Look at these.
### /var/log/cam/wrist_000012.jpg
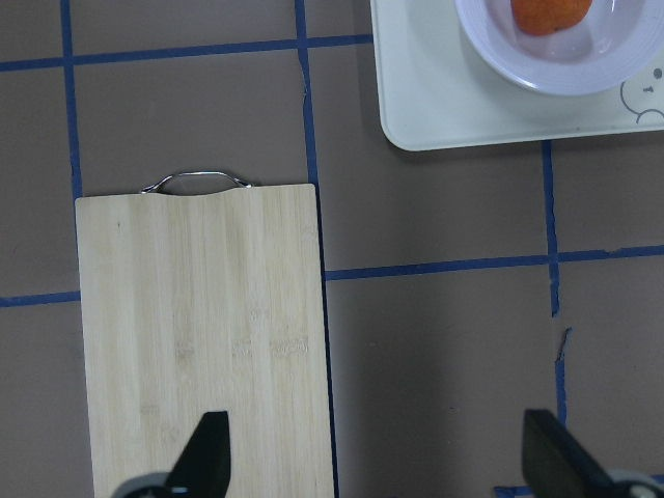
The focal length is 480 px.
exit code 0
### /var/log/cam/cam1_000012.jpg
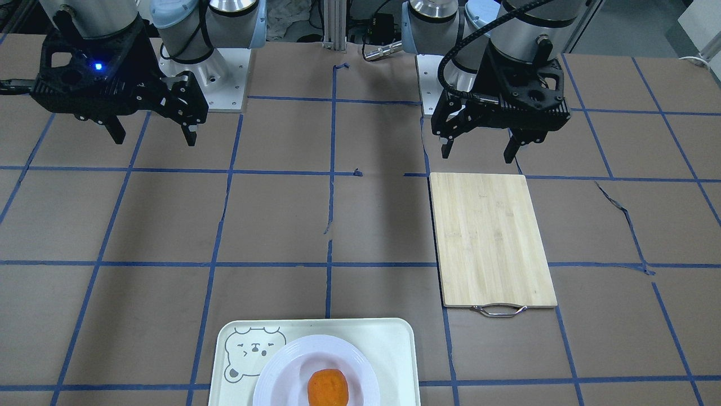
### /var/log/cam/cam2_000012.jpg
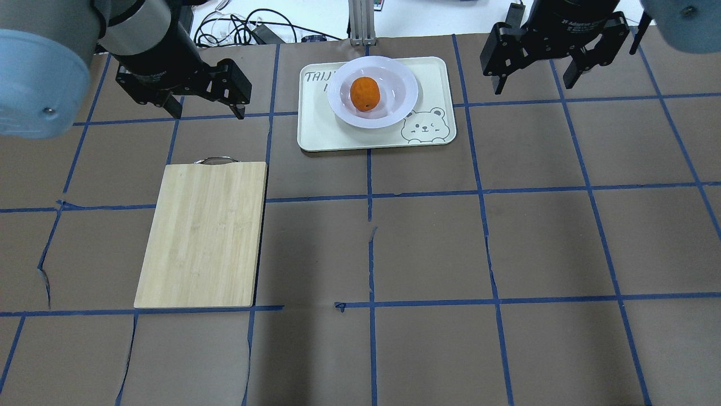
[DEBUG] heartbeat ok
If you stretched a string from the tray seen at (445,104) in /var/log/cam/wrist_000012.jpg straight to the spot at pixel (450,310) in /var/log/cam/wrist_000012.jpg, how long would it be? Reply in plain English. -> Looks like 212 millimeters.
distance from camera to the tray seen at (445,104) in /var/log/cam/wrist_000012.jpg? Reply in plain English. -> Estimated at 492 millimeters.
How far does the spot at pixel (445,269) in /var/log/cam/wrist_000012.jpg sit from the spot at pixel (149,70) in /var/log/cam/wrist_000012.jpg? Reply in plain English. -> They're about 366 millimeters apart.
